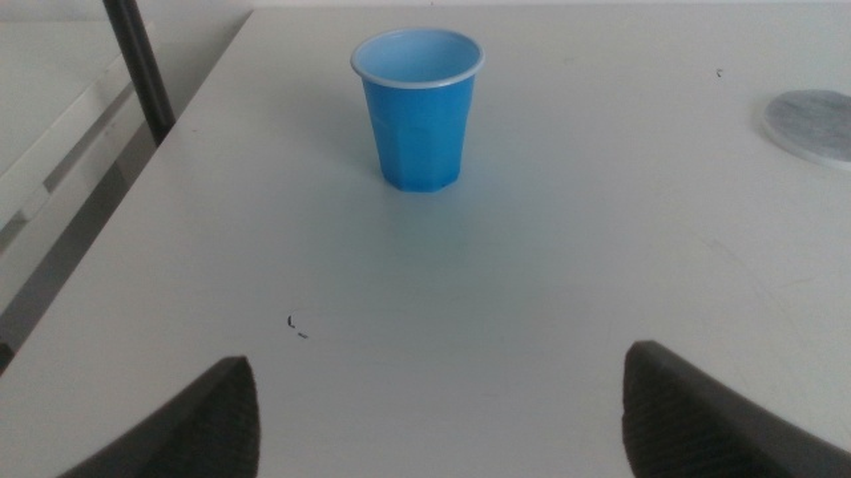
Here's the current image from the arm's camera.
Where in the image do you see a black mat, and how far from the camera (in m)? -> not in frame
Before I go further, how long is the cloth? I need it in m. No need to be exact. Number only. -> not in frame
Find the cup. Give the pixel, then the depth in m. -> (x=415, y=109), 0.33 m
